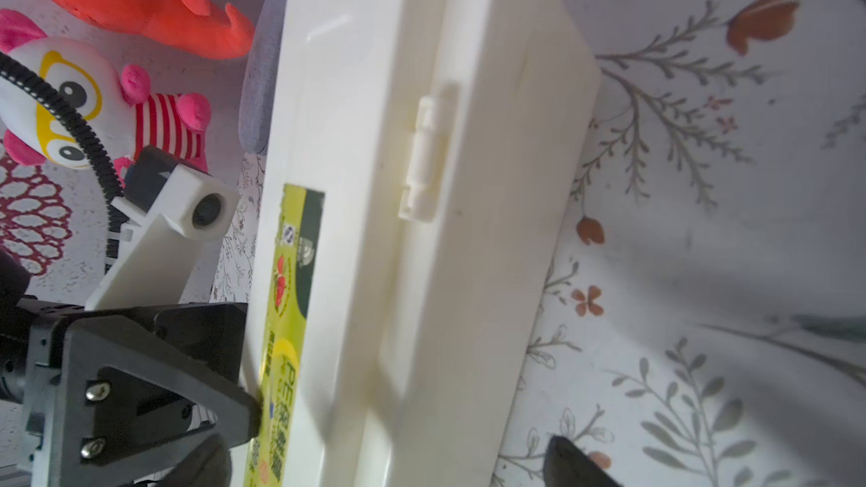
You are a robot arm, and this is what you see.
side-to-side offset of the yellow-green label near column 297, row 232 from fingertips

left by 0.033 meters

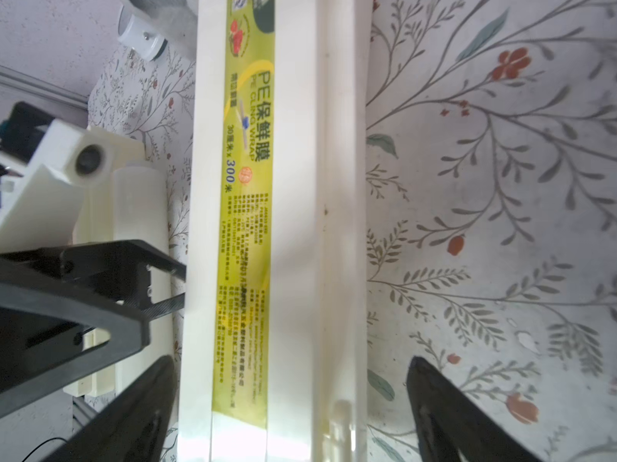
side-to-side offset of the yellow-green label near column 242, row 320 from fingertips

left by 0.027 meters

